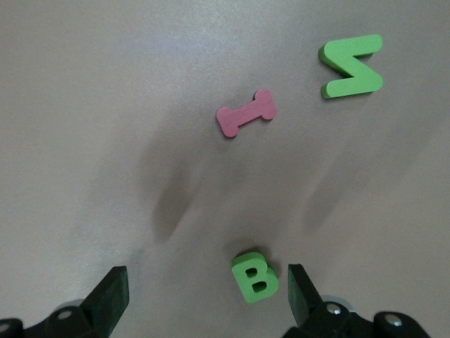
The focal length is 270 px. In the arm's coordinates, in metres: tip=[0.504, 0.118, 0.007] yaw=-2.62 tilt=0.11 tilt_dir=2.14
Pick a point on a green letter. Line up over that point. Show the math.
Green letter: at (351, 67)
Spot straight below the gripper: (209, 256)
Gap right in the picture ≈ 0.081 m
Gap up in the picture ≈ 0.116 m
Picture right, in the arm's axes = (cos(yaw), sin(yaw)) = (cos(-2.62), sin(-2.62)) = (-0.867, -0.498)
Picture up, in the arm's axes = (-sin(yaw), cos(yaw)) = (0.498, -0.867)
Move = gap right × picture right + gap up × picture up = 0.081 × (-0.867, -0.498) + 0.116 × (0.498, -0.867) = (-0.012, -0.141) m
Target = tip + move = (0.504, 0.118) + (-0.012, -0.141) = (0.492, -0.023) m
Length of the move = √((-0.012)² + (-0.141)²) = 0.142 m
Lined up to begin with (within 0.02 m)? 0.142 ≥ 0.02, so no
